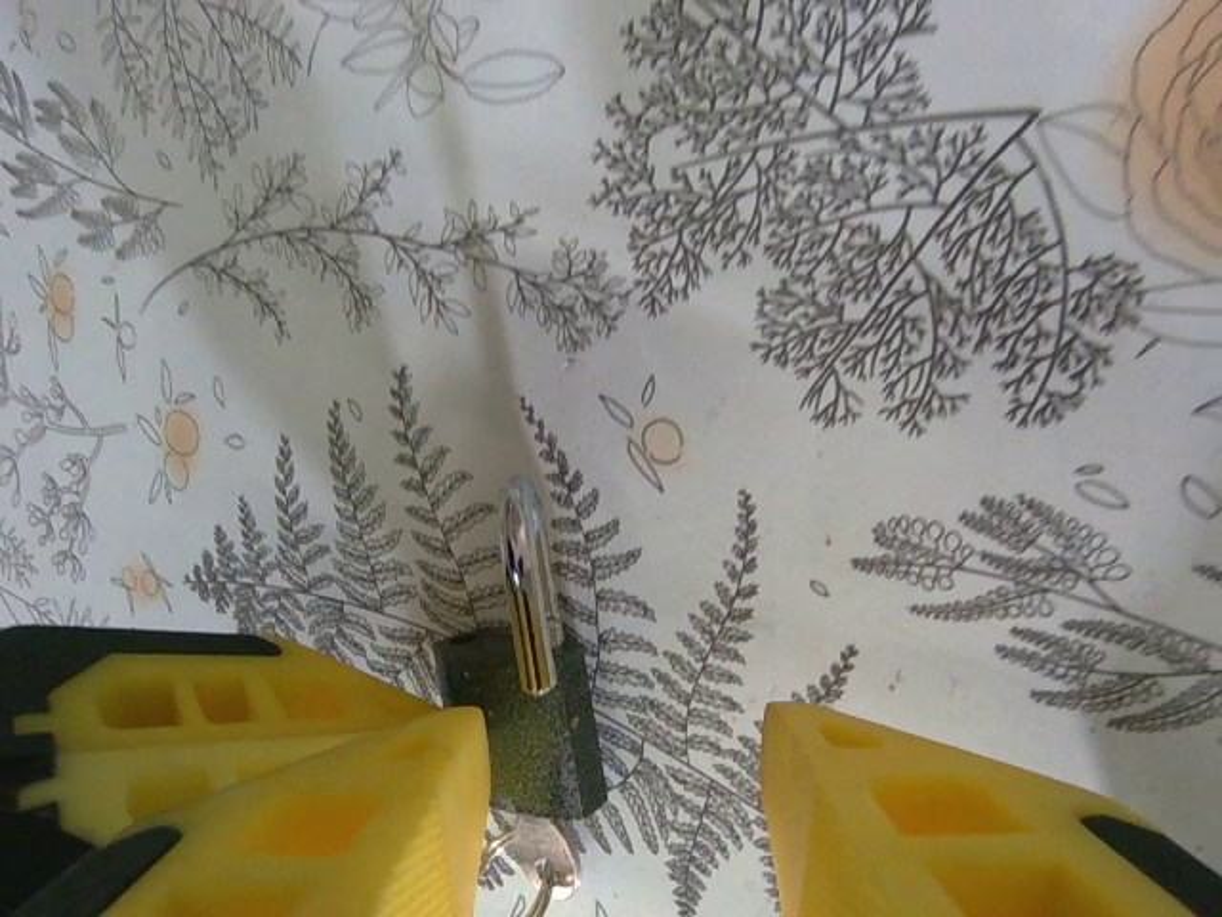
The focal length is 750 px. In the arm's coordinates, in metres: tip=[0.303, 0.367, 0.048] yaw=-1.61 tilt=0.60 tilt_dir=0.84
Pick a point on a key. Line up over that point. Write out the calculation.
Key: pixel (535, 870)
Going straight down, the gripper lands at: (716, 661)
Error right in the picture: about -0.038 m
Error up in the picture: about -0.048 m
Picture right, in the arm's axes = (cos(yaw), sin(yaw)) = (cos(-1.61), sin(-1.61)) = (-0.039, -0.999)
Picture up, in the arm's axes = (-sin(yaw), cos(yaw)) = (0.999, -0.039)
Move = error right * picture right + error up * picture up = -0.038 * (-0.039, -0.999) + (-0.048) * (0.999, -0.039) = (-0.046, 0.040) m
Goal = tip + move = (0.303, 0.367) + (-0.046, 0.040) = (0.257, 0.407) m
Distance to move = sqrt((-0.046)^2 + 0.040^2) = 0.061 m
Lined up to begin with (within 0.02 m)? 0.061 >= 0.02, so no
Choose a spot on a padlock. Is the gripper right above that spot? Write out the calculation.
Padlock: pixel (531, 736)
Going straight down, the gripper lands at: (716, 661)
Error right in the picture: about -0.031 m
Error up in the picture: about -0.015 m
Picture right, in the arm's axes = (cos(yaw), sin(yaw)) = (cos(-1.61), sin(-1.61)) = (-0.039, -0.999)
Picture up, in the arm's axes = (-sin(yaw), cos(yaw)) = (0.999, -0.039)
Move = error right * picture right + error up * picture up = -0.031 * (-0.039, -0.999) + (-0.015) * (0.999, -0.039) = (-0.014, 0.032) m
Goal = tip + move = (0.303, 0.367) + (-0.014, 0.032) = (0.289, 0.399) m
Distance to move = sqrt((-0.014)^2 + 0.032^2) = 0.035 m
Lined up (within 0.02 m)? 0.035 >= 0.02, so no
